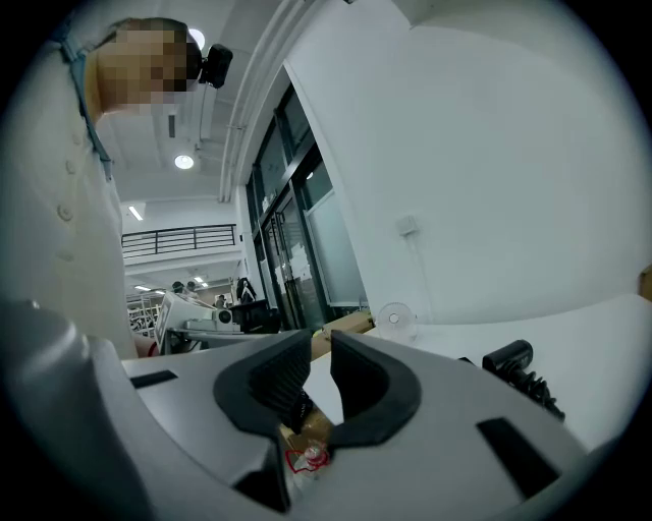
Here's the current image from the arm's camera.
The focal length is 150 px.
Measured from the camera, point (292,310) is 101.3 inches away.
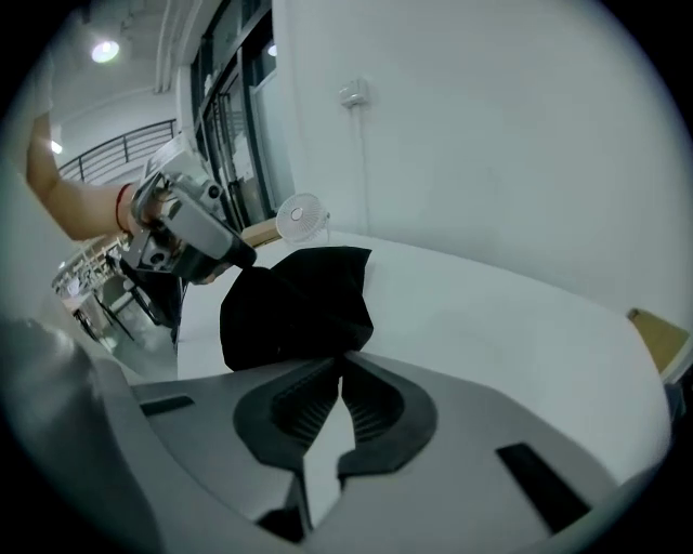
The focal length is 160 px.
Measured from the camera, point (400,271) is 14.0 inches away.
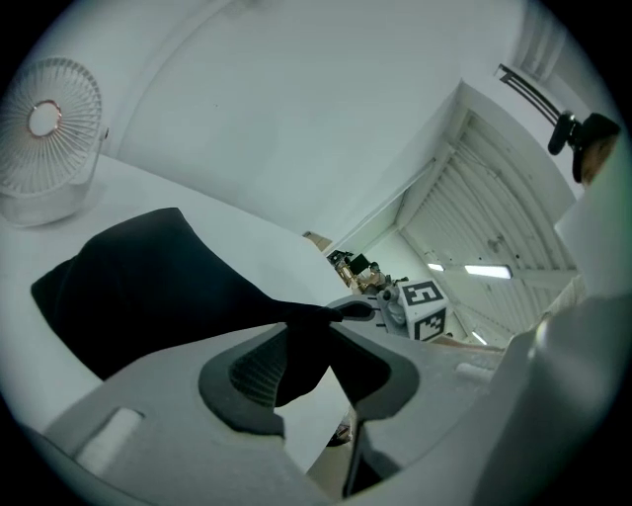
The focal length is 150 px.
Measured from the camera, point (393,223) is 162.1 inches away.
